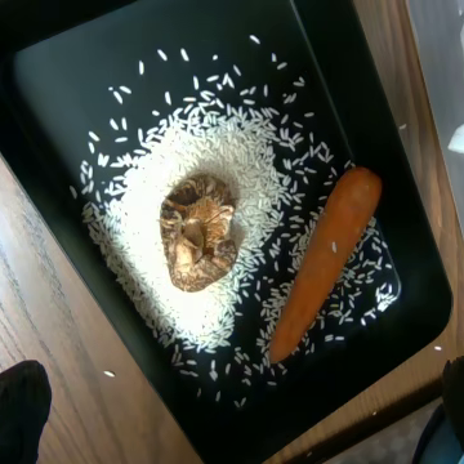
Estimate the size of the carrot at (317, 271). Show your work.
Actual size ≈ 13.4 cm
Opposite edges: (273, 361), (368, 170)
Apparent size = √((368 - 273)² + (361 - 170)²) = 213 px
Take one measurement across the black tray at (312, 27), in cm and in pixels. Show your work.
Actual size ≈ 19.7 cm
Opposite edges: (73, 263), (373, 67)
Apparent size = √((373 - 73)² + (263 - 67)²) = 358 px
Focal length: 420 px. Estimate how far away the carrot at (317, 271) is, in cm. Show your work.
Distance from the camera = focal length × actual size / apparent size = 420 × 13.4 / 213 = 26.4 cm
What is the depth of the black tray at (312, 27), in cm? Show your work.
Distance from the camera = focal length × actual size / apparent size = 420 × 19.7 / 358 = 23.1 cm
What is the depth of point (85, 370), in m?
0.248
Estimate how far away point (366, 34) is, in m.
0.264
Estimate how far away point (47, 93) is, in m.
0.213
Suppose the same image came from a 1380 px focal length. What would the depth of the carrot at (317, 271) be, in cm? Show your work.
Distance from the camera = focal length × actual size / apparent size = 1380 × 13.4 / 213 = 86.8 cm
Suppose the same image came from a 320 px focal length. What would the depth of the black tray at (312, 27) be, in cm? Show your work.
Distance from the camera = focal length × actual size / apparent size = 320 × 19.7 / 358 = 17.6 cm
